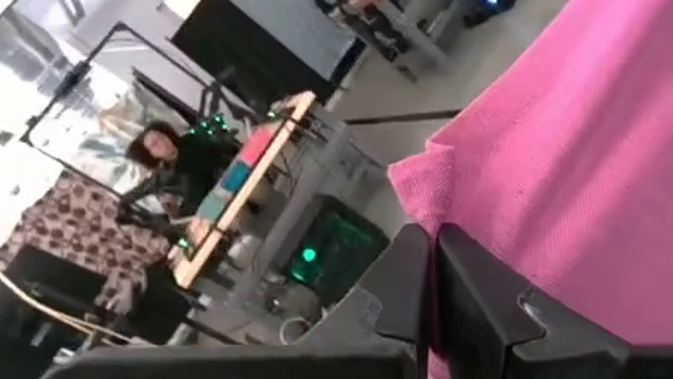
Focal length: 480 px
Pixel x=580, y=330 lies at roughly 0.06 meters from the camera.
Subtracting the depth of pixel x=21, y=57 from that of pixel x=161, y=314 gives -0.68 meters.
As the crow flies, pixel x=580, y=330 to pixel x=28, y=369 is 4.09 meters.
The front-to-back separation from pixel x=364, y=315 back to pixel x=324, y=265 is 3.30 meters.
